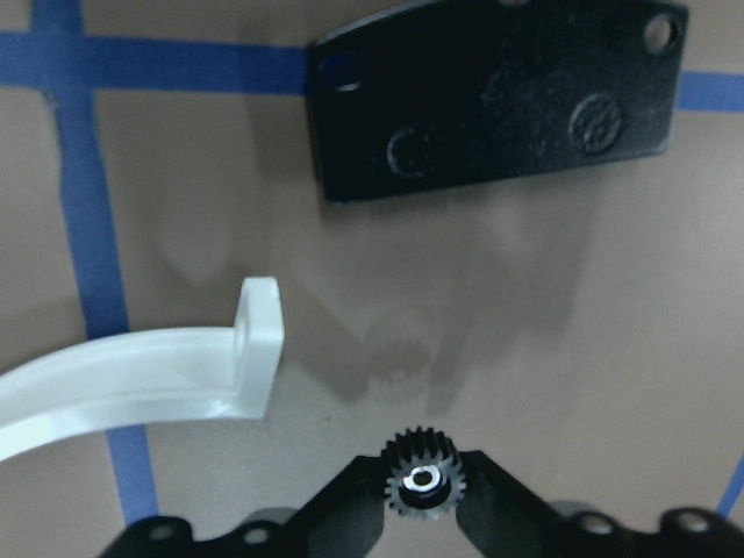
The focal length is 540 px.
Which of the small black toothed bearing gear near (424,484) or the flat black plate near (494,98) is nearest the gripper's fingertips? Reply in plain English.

Measured against the small black toothed bearing gear near (424,484) and the flat black plate near (494,98), the gripper tips sit closer to the small black toothed bearing gear.

